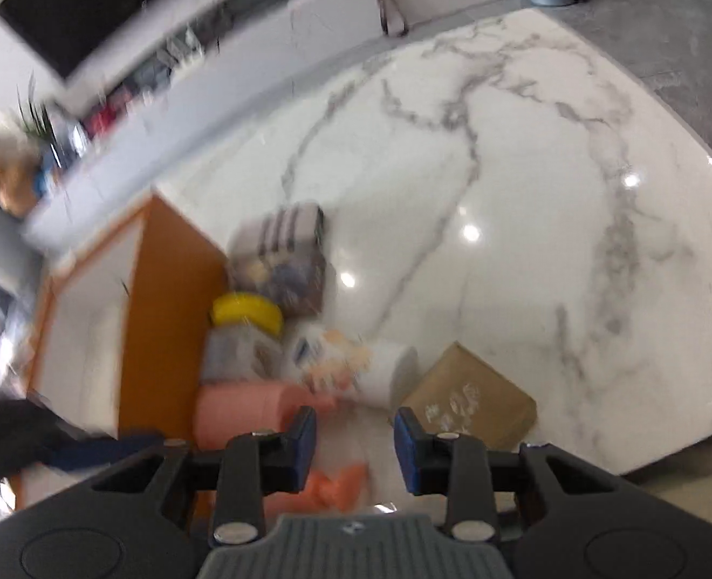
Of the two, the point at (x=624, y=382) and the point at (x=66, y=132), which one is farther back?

the point at (x=66, y=132)

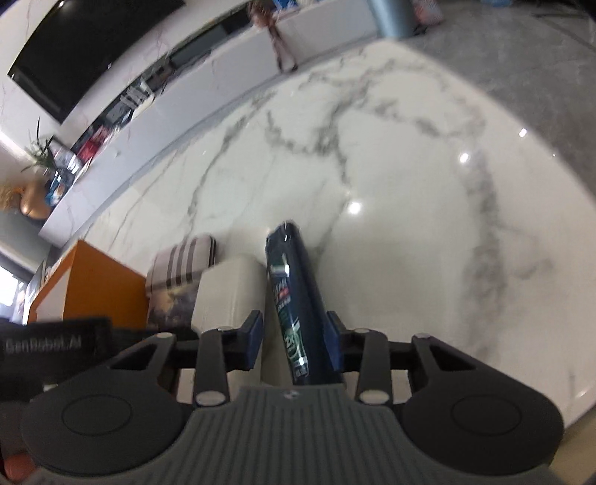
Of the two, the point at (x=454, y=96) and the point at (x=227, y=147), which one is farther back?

the point at (x=227, y=147)

